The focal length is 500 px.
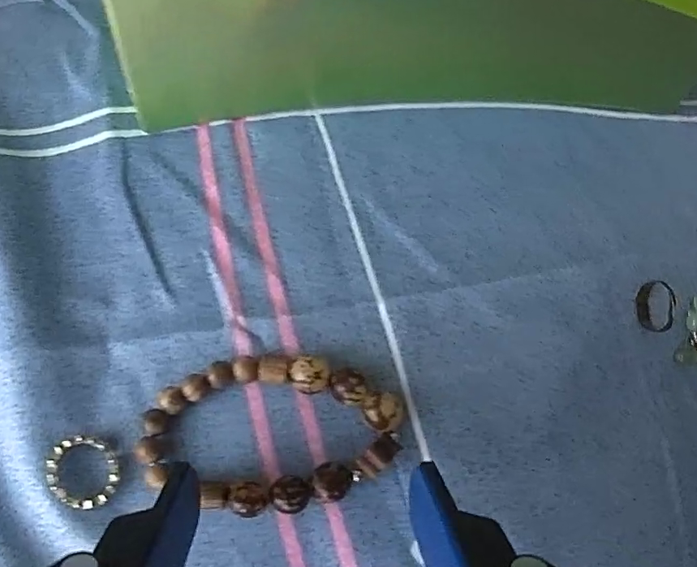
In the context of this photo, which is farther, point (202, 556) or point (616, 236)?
point (616, 236)

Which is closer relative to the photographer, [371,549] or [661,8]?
[371,549]

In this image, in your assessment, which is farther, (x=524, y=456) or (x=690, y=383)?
(x=690, y=383)

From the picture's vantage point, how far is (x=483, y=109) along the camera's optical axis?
8.08 inches

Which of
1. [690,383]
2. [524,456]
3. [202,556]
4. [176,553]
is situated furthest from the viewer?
[690,383]

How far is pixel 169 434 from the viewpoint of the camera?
0.134 metres

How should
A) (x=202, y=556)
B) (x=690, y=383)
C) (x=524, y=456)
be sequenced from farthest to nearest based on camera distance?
(x=690, y=383) > (x=524, y=456) > (x=202, y=556)

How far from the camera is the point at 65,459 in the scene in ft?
0.408

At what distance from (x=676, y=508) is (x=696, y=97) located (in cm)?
25.6

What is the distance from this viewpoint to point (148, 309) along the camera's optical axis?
149 millimetres

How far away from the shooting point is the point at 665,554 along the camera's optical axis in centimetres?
13.7

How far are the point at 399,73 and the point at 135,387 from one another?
0.147m

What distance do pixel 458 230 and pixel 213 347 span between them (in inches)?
3.69

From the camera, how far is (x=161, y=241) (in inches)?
6.27

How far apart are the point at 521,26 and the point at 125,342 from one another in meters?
0.180

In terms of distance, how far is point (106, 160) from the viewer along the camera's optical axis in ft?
0.553

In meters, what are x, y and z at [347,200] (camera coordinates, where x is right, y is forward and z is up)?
(0.000, 0.175, 0.029)

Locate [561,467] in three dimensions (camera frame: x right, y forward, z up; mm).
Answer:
(72, 146, -58)

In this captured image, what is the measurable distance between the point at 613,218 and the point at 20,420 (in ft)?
0.775

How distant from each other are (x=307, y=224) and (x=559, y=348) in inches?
3.83

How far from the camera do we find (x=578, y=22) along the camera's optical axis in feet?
0.539

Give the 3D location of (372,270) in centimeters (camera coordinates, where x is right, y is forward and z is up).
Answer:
(0.8, 16.5, 0.4)

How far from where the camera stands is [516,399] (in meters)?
0.153
